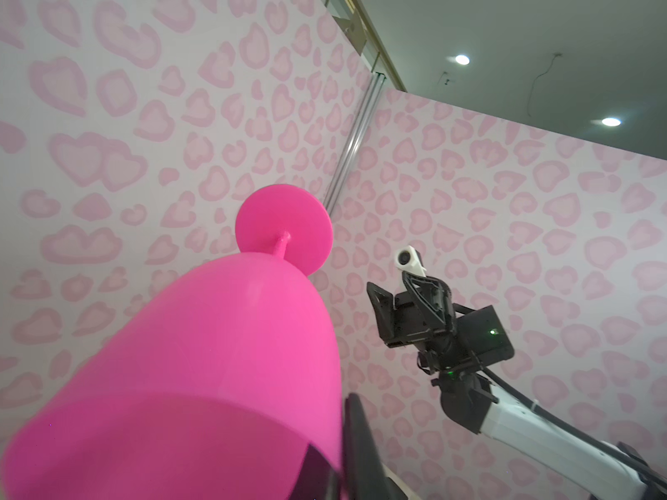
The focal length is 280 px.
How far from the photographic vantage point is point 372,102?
85.9cm

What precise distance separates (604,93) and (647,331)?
235.9 centimetres

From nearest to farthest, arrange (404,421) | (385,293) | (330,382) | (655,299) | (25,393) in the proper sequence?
1. (330,382)
2. (385,293)
3. (25,393)
4. (655,299)
5. (404,421)

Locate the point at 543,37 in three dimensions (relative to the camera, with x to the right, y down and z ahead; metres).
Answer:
(1.407, -1.327, 1.840)

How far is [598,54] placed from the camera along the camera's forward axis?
178.4cm

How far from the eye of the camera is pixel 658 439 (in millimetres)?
566

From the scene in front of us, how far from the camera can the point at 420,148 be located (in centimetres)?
81.6

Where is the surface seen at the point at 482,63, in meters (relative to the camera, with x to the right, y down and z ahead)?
(1.250, -1.454, 2.310)

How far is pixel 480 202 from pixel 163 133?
0.737 m

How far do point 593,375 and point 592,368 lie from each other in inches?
0.61

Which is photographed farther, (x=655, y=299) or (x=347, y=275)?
(x=347, y=275)

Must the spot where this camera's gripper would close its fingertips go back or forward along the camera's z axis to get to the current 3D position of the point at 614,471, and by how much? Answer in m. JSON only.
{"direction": "forward", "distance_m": 0.241}

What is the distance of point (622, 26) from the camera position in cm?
156.2

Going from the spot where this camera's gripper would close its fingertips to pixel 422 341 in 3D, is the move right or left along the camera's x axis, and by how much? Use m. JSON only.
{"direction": "right", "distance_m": 0.122}

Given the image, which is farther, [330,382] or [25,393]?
[25,393]

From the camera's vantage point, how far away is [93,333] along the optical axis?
20.55 inches

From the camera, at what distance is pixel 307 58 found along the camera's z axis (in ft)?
2.153

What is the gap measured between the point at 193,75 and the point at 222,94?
0.060 m

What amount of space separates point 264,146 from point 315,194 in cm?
25.7

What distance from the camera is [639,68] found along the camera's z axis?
68.89 inches

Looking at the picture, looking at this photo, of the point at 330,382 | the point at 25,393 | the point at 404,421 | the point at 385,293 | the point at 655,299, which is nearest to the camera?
the point at 330,382

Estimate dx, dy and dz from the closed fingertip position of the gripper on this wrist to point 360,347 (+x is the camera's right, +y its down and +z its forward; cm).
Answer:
(8.6, 24.4, 80.9)

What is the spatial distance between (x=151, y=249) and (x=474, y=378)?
609 millimetres

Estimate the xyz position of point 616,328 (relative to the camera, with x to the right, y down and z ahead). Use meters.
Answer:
(0.629, 0.162, 0.606)

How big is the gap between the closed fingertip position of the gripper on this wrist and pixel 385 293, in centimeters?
31.4

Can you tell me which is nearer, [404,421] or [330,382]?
[330,382]

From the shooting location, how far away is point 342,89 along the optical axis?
0.789 meters
